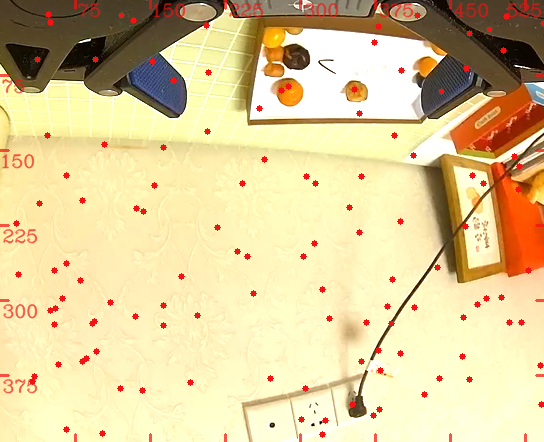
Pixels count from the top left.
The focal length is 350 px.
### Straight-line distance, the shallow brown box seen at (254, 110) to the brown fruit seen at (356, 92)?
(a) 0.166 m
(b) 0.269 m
(a) 0.166 m

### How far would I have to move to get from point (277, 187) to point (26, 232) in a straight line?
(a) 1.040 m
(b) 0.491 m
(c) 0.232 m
(b) 0.491 m

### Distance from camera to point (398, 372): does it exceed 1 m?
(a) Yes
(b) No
(b) No

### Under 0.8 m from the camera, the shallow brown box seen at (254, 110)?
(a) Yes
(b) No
(a) Yes

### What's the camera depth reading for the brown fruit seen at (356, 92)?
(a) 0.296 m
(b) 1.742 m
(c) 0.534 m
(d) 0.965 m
(c) 0.534 m

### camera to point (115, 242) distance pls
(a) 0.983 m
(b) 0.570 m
(b) 0.570 m

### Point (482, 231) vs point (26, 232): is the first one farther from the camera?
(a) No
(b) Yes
(b) Yes

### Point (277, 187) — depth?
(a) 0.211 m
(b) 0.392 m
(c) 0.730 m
(c) 0.730 m

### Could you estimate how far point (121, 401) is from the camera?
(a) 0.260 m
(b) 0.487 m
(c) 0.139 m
(b) 0.487 m

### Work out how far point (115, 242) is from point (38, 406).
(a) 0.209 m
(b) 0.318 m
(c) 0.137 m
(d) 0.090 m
(b) 0.318 m

